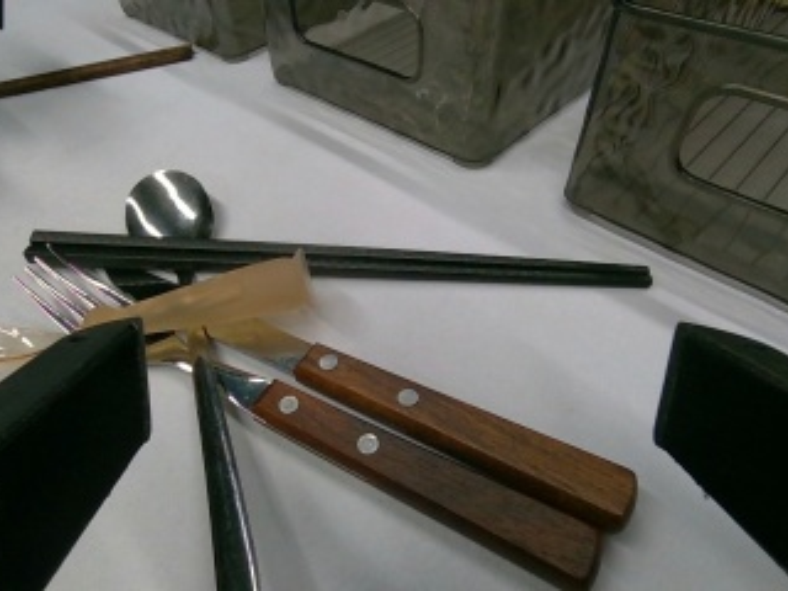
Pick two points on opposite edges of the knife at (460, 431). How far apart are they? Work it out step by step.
True size ≈ 13.2 cm
Opposite edges: (211, 325), (632, 505)
Size in the image = √((632 - 211)² + (505 - 325)²) = 458 px
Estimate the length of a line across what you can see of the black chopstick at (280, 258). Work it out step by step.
True size ≈ 23.7 cm
Opposite edges: (28, 246), (650, 278)
Size in the image = √((650 - 28)² + (278 - 246)²) = 623 px
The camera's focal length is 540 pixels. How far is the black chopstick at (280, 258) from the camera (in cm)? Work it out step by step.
Depth = focal length × true size / size in the image = 540 × 23.7 / 623 = 20.5 cm
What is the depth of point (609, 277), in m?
0.184
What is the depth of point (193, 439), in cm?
16.0
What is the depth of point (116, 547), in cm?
14.1
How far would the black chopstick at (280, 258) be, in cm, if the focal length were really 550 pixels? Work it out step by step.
Depth = focal length × true size / size in the image = 550 × 23.7 / 623 = 20.9 cm
